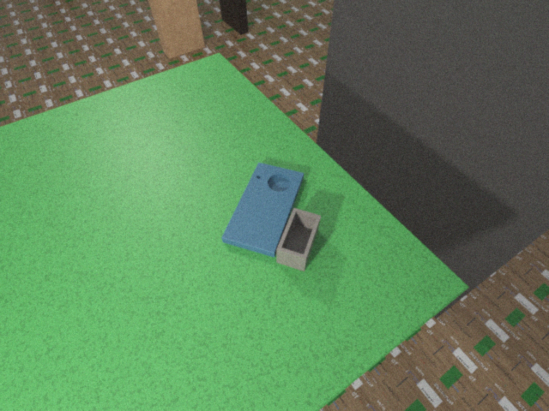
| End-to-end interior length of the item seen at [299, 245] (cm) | 6.1 |
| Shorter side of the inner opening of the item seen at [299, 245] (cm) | 3.0 |
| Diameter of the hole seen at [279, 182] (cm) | 3.7 |
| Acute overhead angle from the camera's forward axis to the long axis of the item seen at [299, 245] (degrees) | 21 |
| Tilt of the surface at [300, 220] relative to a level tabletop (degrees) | 90 |
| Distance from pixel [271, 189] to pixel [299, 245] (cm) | 10.3 |
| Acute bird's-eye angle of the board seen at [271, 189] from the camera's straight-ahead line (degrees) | 19 |
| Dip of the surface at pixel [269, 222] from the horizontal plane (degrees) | 0 |
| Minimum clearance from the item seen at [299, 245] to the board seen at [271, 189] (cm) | 0.6 |
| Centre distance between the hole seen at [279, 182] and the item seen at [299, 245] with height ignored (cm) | 11.0 |
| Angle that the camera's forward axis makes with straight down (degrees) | 36 |
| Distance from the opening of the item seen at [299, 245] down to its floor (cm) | 3.3 |
